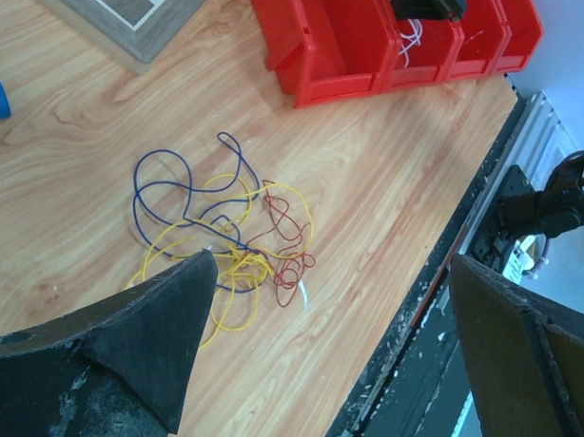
Q: Along the gripper's pointing direction, how far is the fingertip plane from the chessboard @ [128, 14]? I need it in metres. Number only.
A: 0.261
Q: Figure out whether the chessboard @ [128, 14] lies left or right of the hand.
A: left
